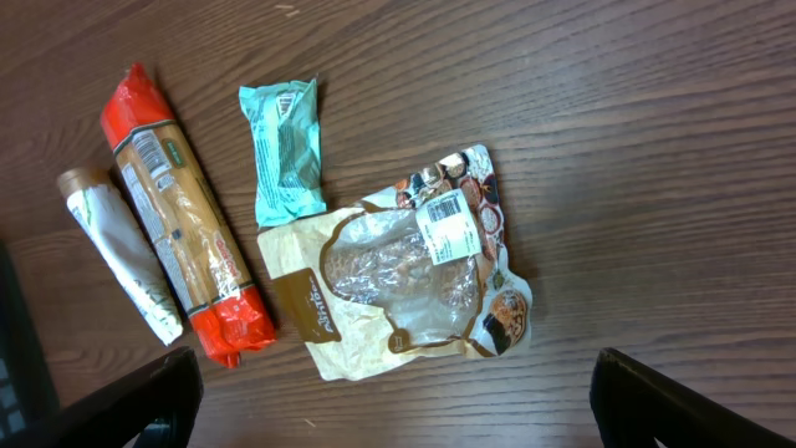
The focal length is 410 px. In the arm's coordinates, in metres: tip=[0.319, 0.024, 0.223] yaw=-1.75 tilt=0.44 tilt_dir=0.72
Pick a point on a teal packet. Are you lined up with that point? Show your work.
Teal packet: at (280, 105)
Where the gripper would land: (496, 229)
Gap right in the image ≈ -0.175 m
Gap up in the image ≈ 0.091 m
Image right, in the arm's axes = (cos(yaw), sin(yaw)) = (cos(-1.75), sin(-1.75)) = (-0.178, -0.984)
Image up, in the arm's axes = (-sin(yaw), cos(yaw)) = (0.984, -0.178)
Move = gap right × image right + gap up × image up = -0.175 × (-0.178, -0.984) + 0.091 × (0.984, -0.178) = (0.121, 0.156) m
Goal = tip + move = (0.319, 0.024) + (0.121, 0.156) = (0.440, 0.180) m
Length of the move = √(0.121² + 0.156²) = 0.197 m
Lined up (within 0.02 m)? 0.197 ≥ 0.02, so no
